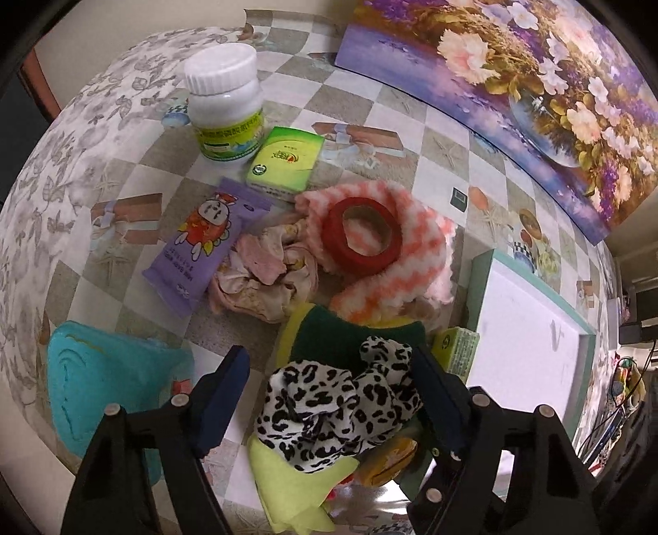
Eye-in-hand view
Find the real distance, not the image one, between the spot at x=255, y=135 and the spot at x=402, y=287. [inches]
approx. 6.4 inches
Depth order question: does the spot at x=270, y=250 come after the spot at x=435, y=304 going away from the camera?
no
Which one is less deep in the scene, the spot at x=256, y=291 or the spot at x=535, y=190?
the spot at x=256, y=291
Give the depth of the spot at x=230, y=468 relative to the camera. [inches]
approx. 5.9 inches
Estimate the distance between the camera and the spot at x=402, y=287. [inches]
approx. 6.2 inches
